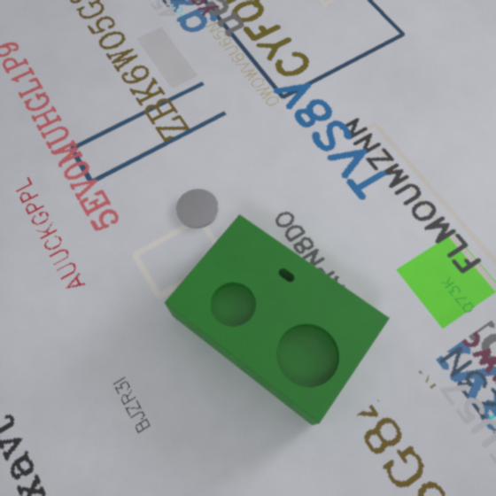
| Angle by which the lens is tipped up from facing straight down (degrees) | 22° |
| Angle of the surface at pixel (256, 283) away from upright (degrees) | 90° |
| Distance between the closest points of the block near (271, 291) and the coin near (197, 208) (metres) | 0.016 m |
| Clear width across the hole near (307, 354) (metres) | 0.027 m |
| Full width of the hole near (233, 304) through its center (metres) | 0.020 m |
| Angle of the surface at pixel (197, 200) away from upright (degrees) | 90° |
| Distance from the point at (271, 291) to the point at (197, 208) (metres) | 0.070 m |
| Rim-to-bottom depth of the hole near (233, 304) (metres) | 0.006 m |
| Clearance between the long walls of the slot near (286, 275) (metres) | 0.004 m |
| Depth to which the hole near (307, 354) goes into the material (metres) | 0.006 m |
